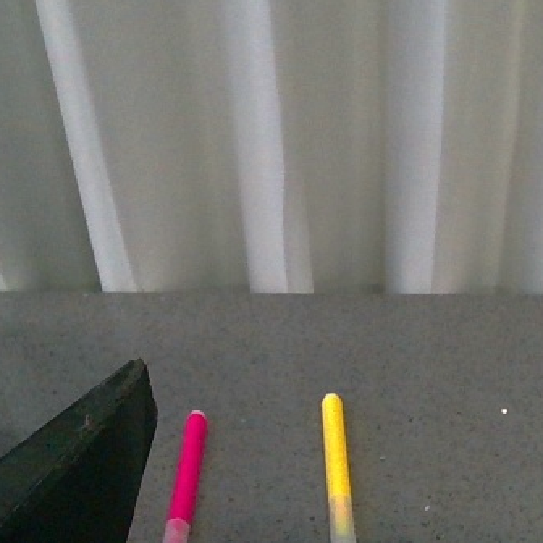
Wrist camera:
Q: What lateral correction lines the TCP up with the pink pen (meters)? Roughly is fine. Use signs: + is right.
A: -0.12
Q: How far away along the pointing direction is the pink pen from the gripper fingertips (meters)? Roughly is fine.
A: 0.22
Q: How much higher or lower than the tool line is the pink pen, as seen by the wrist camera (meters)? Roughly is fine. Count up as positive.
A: -0.29
